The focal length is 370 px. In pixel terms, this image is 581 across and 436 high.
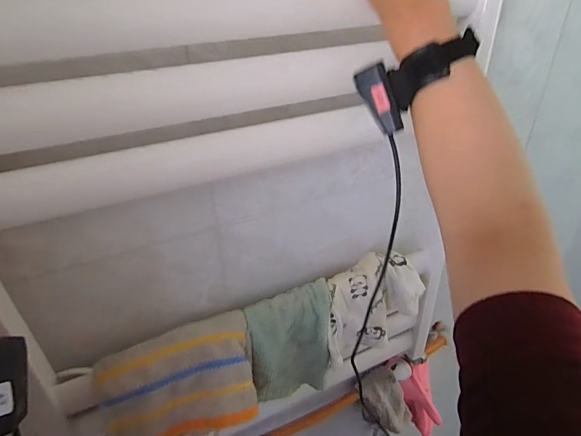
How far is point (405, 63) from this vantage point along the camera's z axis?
352mm

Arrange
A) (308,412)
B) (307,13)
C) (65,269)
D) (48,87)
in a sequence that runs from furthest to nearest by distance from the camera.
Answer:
(308,412), (65,269), (307,13), (48,87)

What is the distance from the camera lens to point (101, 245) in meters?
0.43

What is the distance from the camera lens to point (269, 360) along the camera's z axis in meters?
0.52

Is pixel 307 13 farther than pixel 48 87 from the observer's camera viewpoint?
Yes

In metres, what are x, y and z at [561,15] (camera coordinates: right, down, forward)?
(0.409, -0.305, 0.585)

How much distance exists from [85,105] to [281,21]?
210 millimetres

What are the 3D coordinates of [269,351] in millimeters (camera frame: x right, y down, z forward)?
(-29, 185, 512)

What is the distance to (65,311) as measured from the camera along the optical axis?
1.428 feet

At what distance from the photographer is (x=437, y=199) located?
0.35 metres

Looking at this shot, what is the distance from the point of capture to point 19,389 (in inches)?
11.26

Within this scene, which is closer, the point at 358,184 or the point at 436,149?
the point at 436,149

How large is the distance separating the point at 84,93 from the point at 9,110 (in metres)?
0.07

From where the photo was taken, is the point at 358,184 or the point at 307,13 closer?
the point at 307,13

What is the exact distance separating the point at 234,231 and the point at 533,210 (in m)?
0.34

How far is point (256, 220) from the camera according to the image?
516 millimetres

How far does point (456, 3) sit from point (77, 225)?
1.663 ft

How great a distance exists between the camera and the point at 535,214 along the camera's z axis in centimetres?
30.1

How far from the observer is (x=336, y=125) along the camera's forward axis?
1.587ft

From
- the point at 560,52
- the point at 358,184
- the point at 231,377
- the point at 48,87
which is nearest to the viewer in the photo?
the point at 48,87

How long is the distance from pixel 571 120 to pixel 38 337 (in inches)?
37.02

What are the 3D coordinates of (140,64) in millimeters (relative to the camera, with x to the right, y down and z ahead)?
(-144, -146, 361)

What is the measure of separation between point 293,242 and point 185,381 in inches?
9.34
